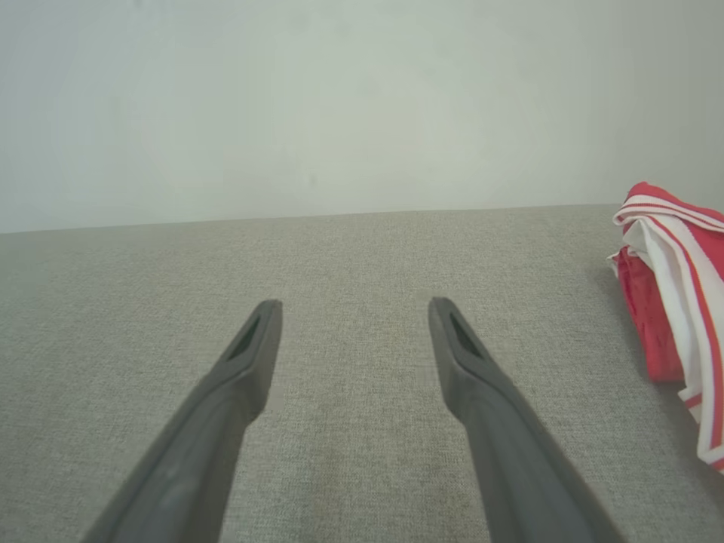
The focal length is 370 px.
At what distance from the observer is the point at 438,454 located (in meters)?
0.168

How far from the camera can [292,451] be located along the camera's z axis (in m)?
0.175

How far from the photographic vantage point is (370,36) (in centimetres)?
49.0

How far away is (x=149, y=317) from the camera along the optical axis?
0.271 m

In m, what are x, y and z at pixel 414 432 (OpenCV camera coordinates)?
(0.026, 0.080, 0.177)

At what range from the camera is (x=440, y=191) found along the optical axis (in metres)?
0.574

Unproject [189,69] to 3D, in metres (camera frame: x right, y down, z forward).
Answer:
(-0.233, -0.274, 0.524)

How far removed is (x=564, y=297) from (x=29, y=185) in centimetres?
78.9

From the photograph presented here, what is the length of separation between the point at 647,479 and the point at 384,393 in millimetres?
125

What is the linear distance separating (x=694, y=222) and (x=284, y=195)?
507 mm

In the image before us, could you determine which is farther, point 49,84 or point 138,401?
point 49,84

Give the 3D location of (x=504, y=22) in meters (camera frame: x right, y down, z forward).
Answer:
(0.174, -0.305, 0.468)

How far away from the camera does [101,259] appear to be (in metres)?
0.371

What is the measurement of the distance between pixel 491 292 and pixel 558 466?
215 mm

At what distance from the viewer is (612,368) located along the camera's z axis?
20.0cm

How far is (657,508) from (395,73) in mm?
518

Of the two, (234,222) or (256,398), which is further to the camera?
(234,222)

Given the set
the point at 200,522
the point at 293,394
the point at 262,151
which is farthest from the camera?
the point at 262,151

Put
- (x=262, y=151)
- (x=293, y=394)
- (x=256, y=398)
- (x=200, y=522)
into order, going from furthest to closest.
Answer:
(x=262, y=151), (x=293, y=394), (x=256, y=398), (x=200, y=522)

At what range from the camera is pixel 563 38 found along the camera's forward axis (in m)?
0.469

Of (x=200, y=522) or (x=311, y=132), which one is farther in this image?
(x=311, y=132)

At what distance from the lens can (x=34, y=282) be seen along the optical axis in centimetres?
33.9

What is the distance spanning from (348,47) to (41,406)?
1.629 ft
